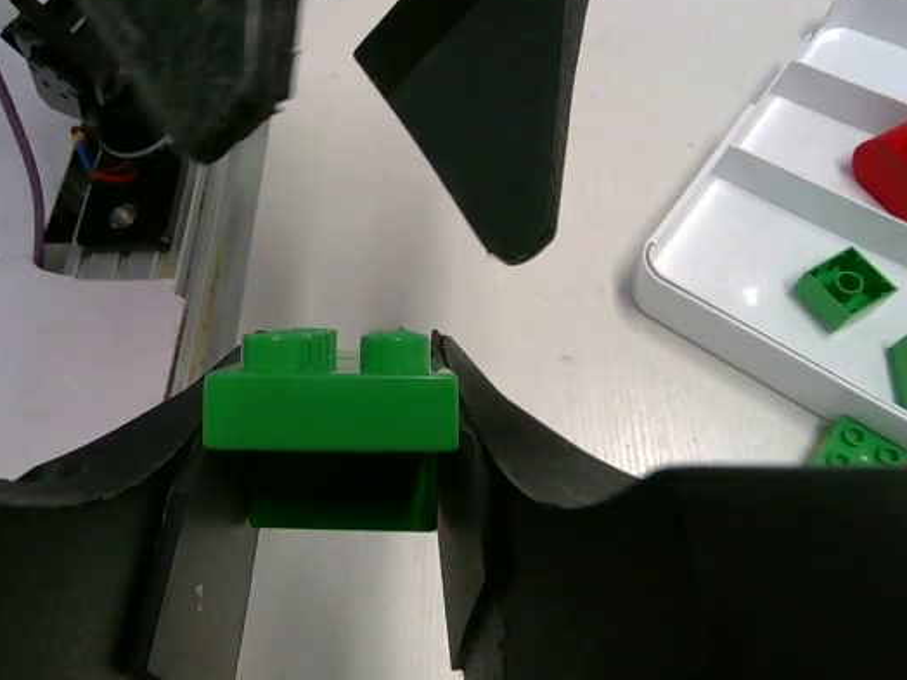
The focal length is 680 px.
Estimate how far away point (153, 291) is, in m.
0.457
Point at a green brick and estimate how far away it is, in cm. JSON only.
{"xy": [842, 289], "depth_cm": 35.5}
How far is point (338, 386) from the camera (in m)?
0.084
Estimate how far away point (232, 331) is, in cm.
43.9
